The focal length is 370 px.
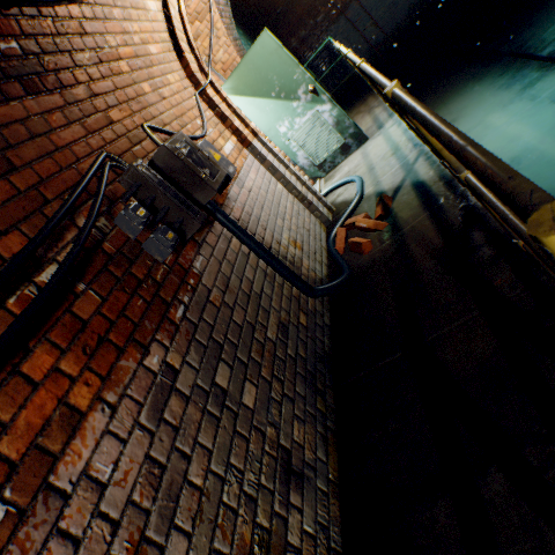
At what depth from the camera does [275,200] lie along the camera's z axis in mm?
3900

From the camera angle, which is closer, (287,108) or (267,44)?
(267,44)

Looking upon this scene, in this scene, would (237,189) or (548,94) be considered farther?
(548,94)

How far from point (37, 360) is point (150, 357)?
47cm

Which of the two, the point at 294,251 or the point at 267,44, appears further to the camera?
the point at 267,44

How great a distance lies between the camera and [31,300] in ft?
4.33

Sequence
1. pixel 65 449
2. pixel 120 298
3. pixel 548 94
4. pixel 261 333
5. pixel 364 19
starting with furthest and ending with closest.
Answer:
pixel 364 19 → pixel 548 94 → pixel 261 333 → pixel 120 298 → pixel 65 449

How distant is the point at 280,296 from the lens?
2.80 m

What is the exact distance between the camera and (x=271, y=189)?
13.1 ft

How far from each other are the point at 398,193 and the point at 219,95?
7.30 feet

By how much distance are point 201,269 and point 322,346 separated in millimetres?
1127

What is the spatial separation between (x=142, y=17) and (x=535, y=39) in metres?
5.62

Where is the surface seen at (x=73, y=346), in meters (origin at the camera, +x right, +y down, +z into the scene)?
(-0.78, 0.26, 1.36)

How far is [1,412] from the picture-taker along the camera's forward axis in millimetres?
1076

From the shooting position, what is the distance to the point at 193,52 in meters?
3.83

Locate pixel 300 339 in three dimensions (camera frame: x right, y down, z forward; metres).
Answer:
(0.15, 0.43, 2.65)

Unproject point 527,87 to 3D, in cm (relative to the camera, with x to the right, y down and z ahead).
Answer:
(334, -258, 519)

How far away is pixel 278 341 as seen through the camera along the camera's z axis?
2435mm

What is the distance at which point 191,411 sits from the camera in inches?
64.0

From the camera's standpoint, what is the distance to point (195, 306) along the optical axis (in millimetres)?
2022

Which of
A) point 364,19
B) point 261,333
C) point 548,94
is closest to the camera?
point 261,333

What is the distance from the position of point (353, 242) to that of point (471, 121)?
3.67m

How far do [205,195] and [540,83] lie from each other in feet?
16.6
